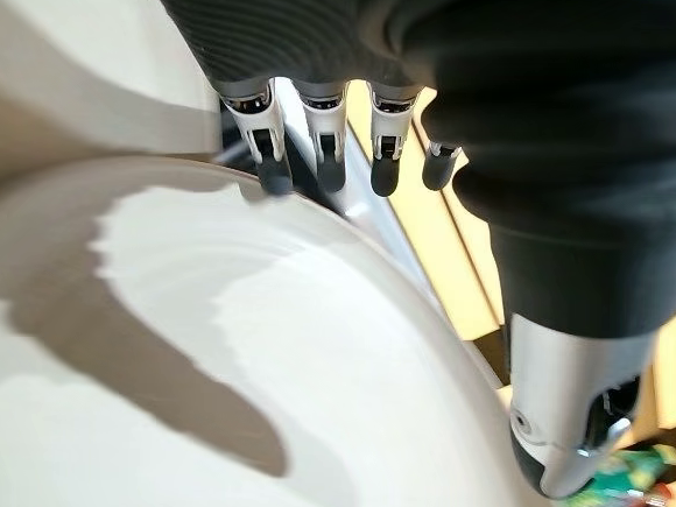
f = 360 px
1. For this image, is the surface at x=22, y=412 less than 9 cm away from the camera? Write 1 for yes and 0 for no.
0
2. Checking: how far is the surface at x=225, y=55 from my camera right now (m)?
Around 0.091 m.
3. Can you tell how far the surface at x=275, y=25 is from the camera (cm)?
It's 7.7 cm away.
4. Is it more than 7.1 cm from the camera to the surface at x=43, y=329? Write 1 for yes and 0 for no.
1
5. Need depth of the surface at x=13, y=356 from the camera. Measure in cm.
It's about 16.2 cm away.
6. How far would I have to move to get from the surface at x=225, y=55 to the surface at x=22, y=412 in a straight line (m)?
Somewhere around 0.169 m.
